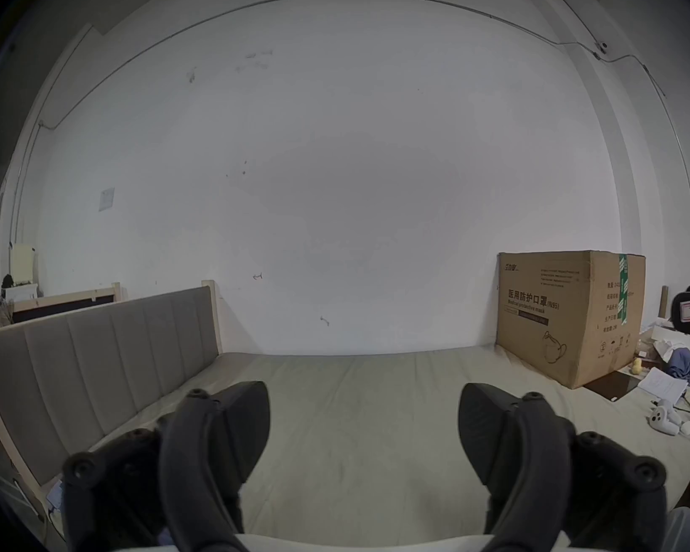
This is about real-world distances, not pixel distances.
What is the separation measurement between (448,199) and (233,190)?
112.3cm

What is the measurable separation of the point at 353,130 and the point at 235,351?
1.325 meters

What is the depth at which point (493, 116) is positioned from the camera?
104.0 cm

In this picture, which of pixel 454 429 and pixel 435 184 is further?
pixel 435 184

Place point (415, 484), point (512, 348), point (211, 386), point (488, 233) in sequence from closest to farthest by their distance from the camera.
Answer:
1. point (415, 484)
2. point (211, 386)
3. point (512, 348)
4. point (488, 233)

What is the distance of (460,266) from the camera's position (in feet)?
3.684

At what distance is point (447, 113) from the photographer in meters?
1.063

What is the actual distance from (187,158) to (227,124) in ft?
1.018

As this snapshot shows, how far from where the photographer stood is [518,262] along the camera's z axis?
3.085 ft

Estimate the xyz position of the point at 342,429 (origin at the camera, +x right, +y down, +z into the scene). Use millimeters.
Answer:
(-13, 417, 565)

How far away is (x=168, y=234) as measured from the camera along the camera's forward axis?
1.164 meters

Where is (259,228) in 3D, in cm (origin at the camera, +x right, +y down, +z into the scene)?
(-43.0, -24.0, 114.9)

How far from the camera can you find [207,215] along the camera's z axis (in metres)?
1.153

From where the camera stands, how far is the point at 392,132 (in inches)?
42.96

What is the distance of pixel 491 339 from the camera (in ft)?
3.731

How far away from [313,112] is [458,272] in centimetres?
115.7

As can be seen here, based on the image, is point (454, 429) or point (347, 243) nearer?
point (454, 429)

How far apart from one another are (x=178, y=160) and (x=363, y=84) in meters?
1.184

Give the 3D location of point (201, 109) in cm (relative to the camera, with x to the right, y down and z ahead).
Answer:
(-94.4, -105.5, 111.7)

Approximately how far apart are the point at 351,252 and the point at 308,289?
0.895ft

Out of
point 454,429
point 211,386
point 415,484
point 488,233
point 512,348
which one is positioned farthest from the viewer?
point 488,233

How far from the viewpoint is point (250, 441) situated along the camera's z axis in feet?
0.253

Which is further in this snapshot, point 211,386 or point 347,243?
point 347,243
